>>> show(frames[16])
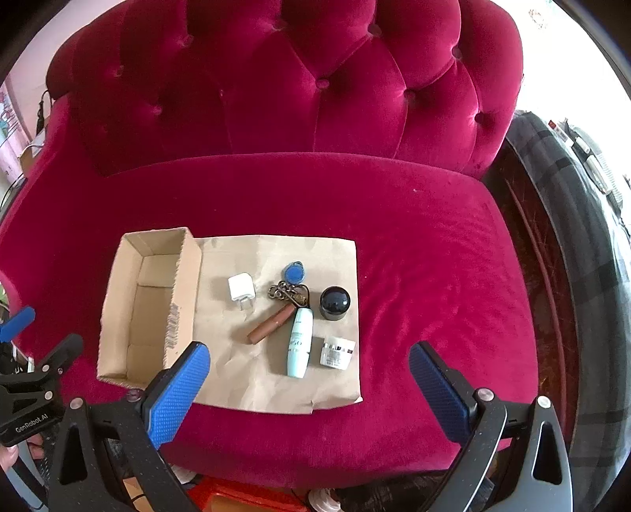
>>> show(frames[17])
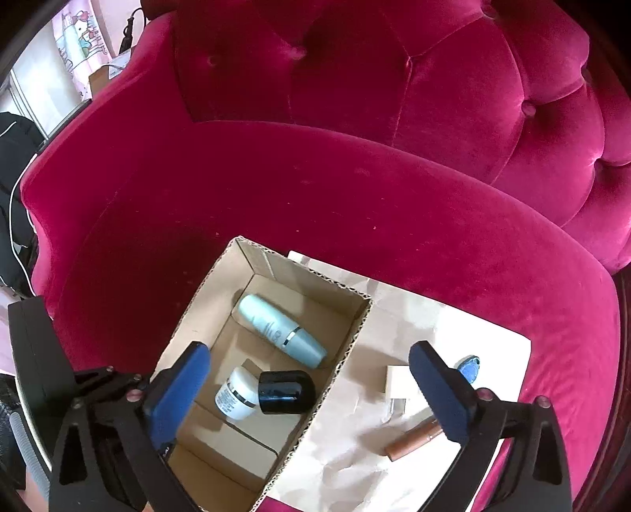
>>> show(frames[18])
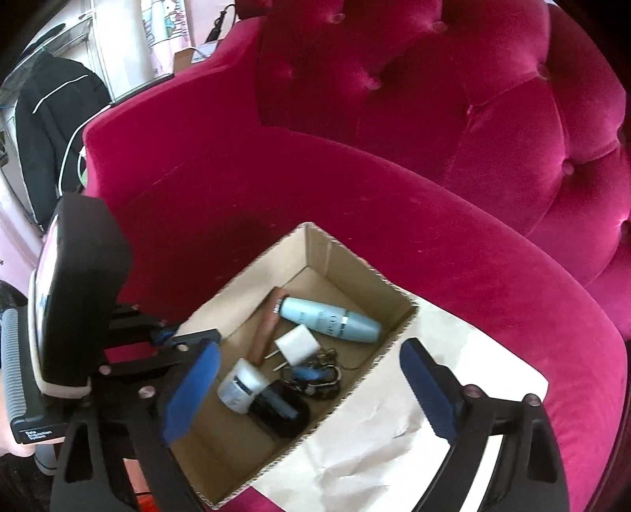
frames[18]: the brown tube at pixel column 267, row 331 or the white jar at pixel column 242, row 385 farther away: brown tube
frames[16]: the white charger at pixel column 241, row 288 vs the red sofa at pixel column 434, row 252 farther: red sofa
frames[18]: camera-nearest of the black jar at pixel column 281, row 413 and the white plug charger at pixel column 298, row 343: black jar
